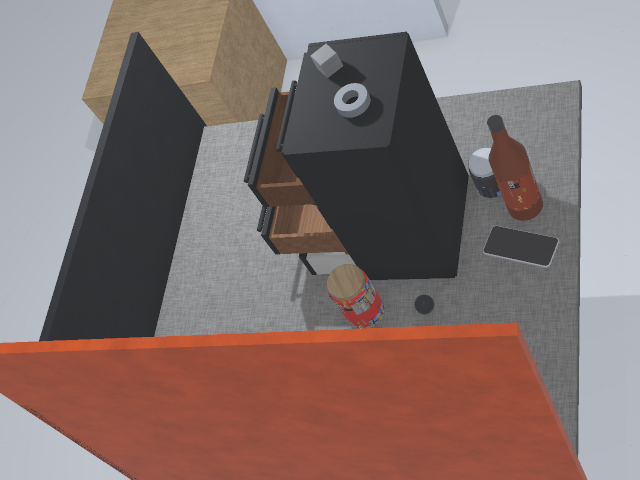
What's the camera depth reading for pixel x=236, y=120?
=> 360 cm.
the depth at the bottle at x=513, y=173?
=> 205 cm.
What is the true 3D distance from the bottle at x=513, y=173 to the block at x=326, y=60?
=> 45 cm.
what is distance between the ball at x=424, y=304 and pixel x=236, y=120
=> 166 cm.
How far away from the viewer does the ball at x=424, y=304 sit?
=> 212 cm.
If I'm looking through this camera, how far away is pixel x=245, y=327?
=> 230 cm.
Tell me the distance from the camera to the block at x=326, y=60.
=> 191 cm.
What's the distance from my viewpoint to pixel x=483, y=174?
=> 217 cm.
